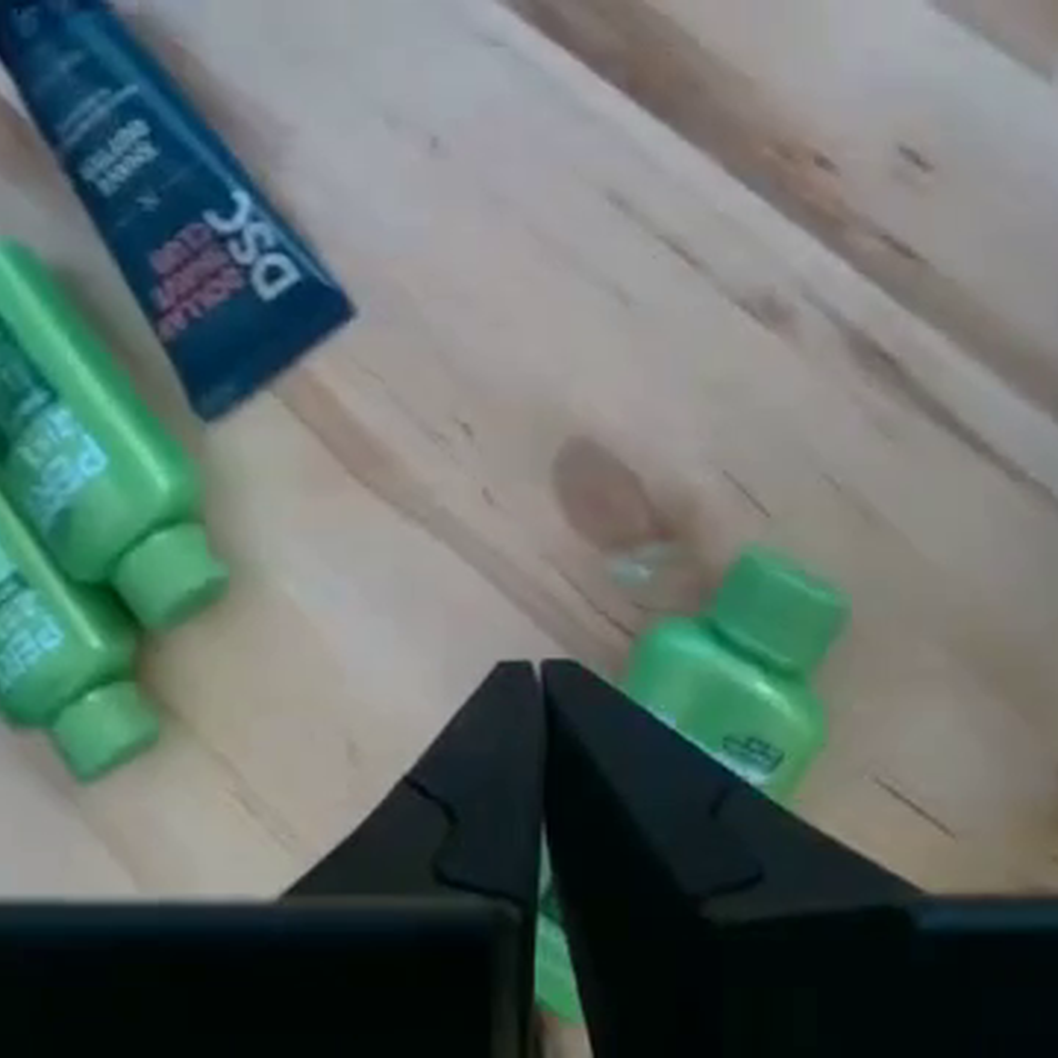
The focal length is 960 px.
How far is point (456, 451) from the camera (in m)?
0.209
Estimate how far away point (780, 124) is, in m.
0.183
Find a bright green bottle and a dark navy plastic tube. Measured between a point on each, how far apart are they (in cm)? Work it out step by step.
Bright green bottle: pixel (39, 633), depth: about 21.9 cm
Dark navy plastic tube: pixel (242, 298), depth: about 21.3 cm
Difference across the image: about 9.0 cm
Depth difference = 21.9 - 21.3 = 0.6 cm
Distance = sqrt(difference across the image^2 + depth difference^2) = sqrt(9.0^2 + 0.6^2) = 9.0 cm
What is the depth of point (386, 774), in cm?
22.0
